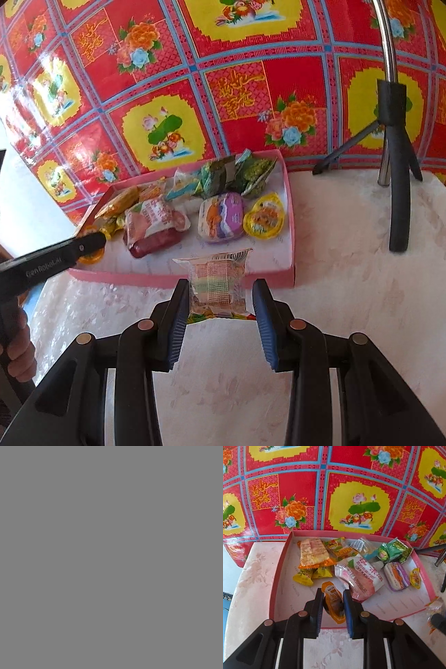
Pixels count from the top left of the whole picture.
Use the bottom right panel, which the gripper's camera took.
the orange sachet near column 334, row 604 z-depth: 4 inches
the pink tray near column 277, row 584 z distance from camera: 6 inches
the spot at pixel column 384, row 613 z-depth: 6 inches
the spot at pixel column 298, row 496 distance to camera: 7 inches
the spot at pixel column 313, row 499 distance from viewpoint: 7 inches
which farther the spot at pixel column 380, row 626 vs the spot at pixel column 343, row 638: the spot at pixel column 343, row 638
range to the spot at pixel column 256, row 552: 8 inches
